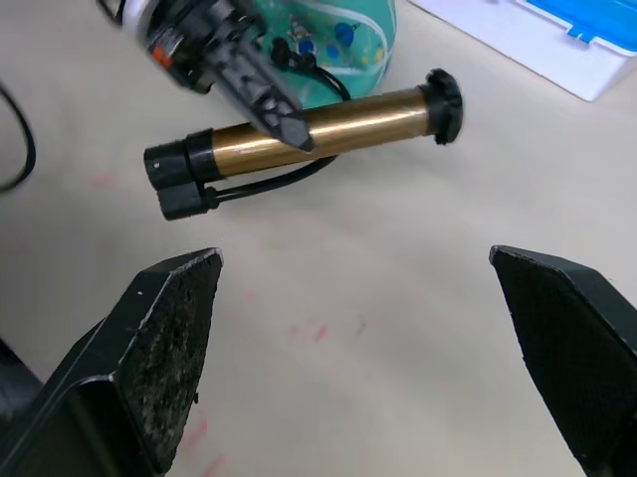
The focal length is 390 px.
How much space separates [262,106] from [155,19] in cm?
7.1

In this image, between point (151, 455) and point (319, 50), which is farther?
point (319, 50)

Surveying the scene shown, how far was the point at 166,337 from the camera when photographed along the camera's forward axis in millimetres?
69

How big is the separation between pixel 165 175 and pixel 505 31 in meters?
0.447

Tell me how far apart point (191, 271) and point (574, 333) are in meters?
0.075

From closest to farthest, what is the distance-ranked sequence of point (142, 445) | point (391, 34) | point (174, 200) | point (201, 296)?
point (142, 445), point (201, 296), point (174, 200), point (391, 34)

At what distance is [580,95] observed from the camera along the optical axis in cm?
44.2

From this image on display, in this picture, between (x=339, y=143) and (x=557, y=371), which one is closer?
(x=557, y=371)

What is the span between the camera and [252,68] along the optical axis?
213 mm

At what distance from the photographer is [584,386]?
0.220ft

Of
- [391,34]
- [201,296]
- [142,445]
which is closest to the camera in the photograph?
[142,445]

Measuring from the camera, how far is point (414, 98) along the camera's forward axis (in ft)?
0.812

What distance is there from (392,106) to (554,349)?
0.652 ft

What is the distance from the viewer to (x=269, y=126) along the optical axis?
0.723 ft

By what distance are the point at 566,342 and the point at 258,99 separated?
18.9cm

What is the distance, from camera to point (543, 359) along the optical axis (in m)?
0.079

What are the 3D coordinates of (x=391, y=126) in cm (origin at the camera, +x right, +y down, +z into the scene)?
(4.6, -6.9, 24.7)

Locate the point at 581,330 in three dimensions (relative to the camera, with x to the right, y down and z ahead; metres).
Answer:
(0.046, 0.017, 0.068)

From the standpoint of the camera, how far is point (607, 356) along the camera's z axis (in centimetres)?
6.2

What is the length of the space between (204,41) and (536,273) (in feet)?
0.653

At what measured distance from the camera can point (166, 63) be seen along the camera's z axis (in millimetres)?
213

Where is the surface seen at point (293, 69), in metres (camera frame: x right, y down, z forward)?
(-0.022, -0.143, 0.333)

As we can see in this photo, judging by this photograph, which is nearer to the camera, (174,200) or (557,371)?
(557,371)
